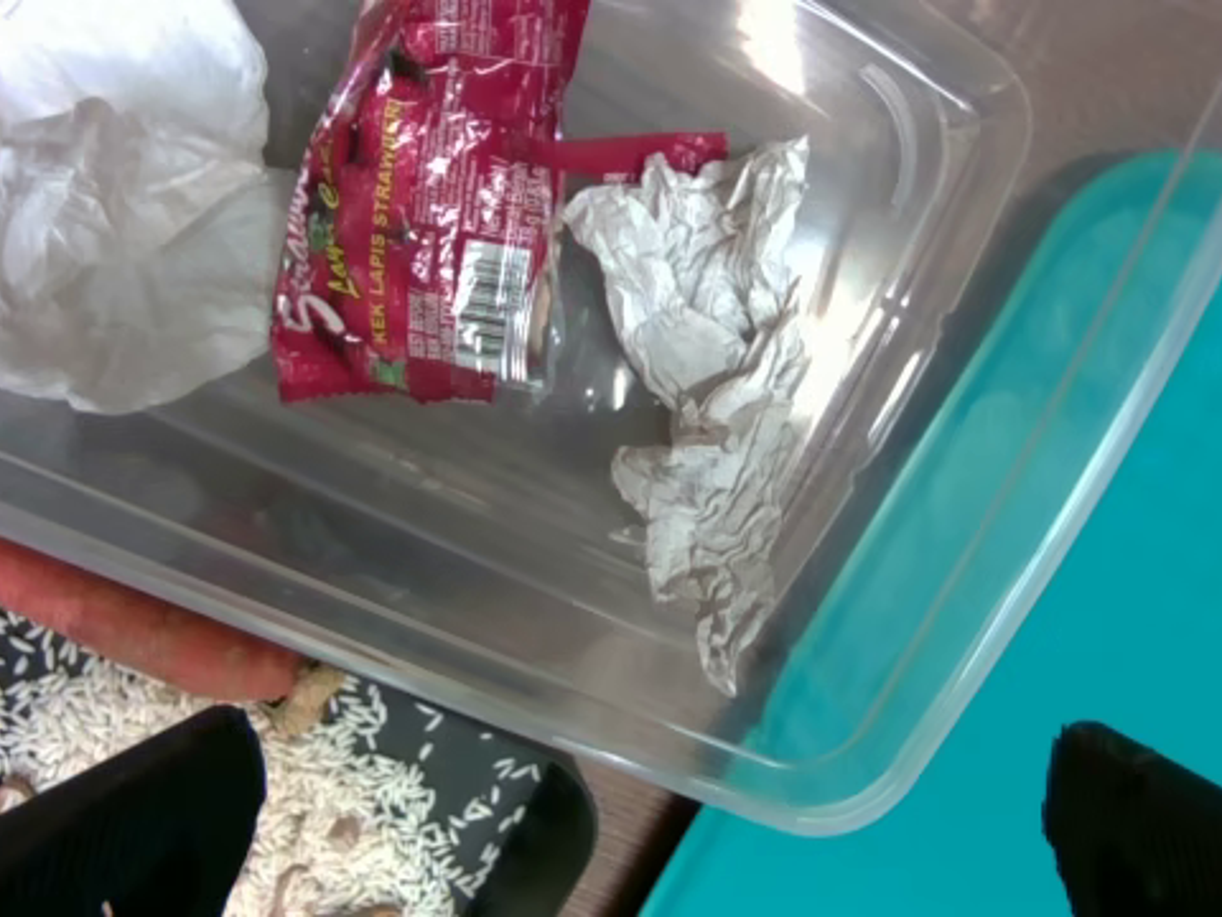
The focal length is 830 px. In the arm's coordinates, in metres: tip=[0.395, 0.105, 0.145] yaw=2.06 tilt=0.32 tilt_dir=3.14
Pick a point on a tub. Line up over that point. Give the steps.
Tub: at (958, 589)
Spot straight below the gripper: (574, 491)
Offset right in the image: about 0.068 m
Offset up in the image: about -0.001 m
Image right, in the arm's axes = (cos(yaw), sin(yaw)) = (cos(2.06), sin(2.06)) = (-0.470, 0.883)
Image up, in the arm's axes = (-sin(yaw), cos(yaw)) = (-0.883, -0.470)
Move = offset right * image right + offset up * image up = 0.068 * (-0.470, 0.883) + (-0.001) * (-0.883, -0.470) = (-0.031, 0.061) m
New position = tip + move = (0.395, 0.105) + (-0.031, 0.061) = (0.364, 0.166) m
Distance to move = sqrt((-0.031)^2 + 0.061^2) = 0.068 m
Lined up to begin with (within 0.02 m)? 0.068 >= 0.02, so no
